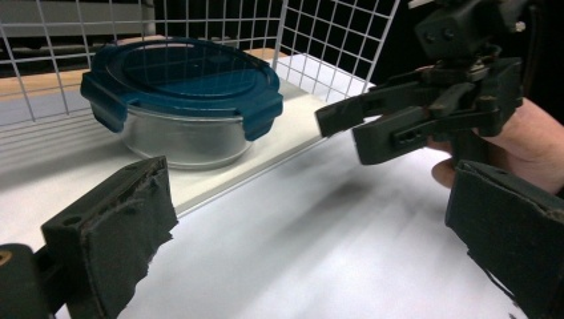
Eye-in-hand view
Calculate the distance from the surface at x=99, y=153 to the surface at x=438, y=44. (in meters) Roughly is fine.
About 0.27m.
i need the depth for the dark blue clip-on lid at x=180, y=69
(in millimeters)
About 260mm.
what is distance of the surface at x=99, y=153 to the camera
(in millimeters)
About 236mm.
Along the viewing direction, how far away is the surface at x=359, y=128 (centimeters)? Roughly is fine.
About 16cm.
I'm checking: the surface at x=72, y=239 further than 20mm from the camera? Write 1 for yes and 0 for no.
1
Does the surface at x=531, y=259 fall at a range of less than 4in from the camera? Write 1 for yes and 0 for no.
1
